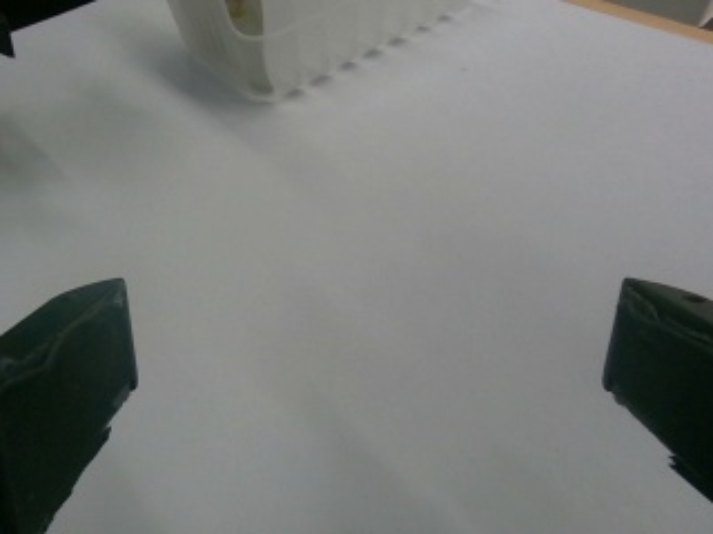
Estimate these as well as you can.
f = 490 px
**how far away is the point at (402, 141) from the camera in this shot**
30.2 centimetres

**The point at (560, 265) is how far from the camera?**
23.9 centimetres

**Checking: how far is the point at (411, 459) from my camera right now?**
18.7 centimetres

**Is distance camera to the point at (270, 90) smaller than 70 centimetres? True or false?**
true

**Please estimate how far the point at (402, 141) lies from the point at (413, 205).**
5.6 centimetres

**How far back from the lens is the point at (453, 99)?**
32.7 centimetres

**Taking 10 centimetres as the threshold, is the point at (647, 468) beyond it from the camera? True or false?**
true

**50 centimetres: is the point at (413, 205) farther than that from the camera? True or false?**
false

